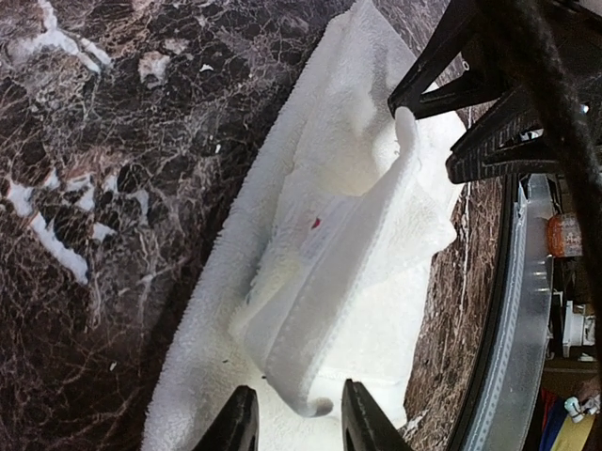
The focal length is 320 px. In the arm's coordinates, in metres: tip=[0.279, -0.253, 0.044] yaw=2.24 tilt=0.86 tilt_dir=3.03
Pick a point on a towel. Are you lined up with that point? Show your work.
Towel: at (308, 301)
Spot straight below the gripper: (300, 397)
Offset right in the picture ≈ -0.002 m
Offset up in the picture ≈ 0.032 m
Picture right, in the arm's axes = (cos(yaw), sin(yaw)) = (cos(2.24), sin(2.24)) = (-0.620, 0.784)
Picture up, in the arm's axes = (-sin(yaw), cos(yaw)) = (-0.784, -0.620)
Move = offset right * picture right + offset up * picture up = -0.002 * (-0.620, 0.784) + 0.032 * (-0.784, -0.620) = (-0.024, -0.021) m
Target = tip + move = (0.279, -0.253) + (-0.024, -0.021) = (0.255, -0.274) m
Length of the move = sqrt((-0.024)^2 + (-0.021)^2) = 0.032 m
Lined up (within 0.02 m)? 0.032 >= 0.02, so no
